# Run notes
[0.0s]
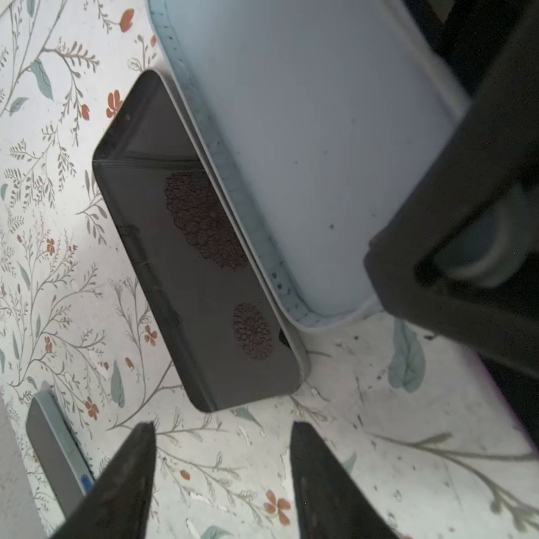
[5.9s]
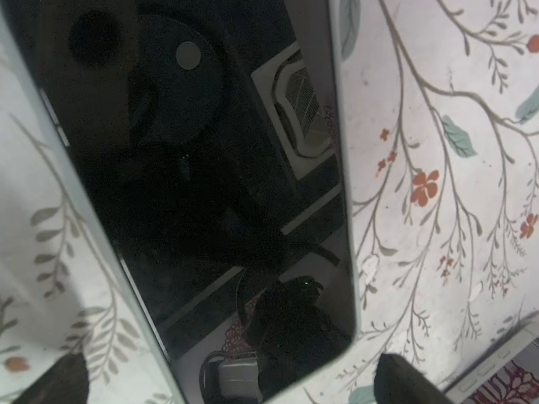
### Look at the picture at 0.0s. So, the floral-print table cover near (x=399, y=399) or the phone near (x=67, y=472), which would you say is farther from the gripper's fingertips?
The phone.

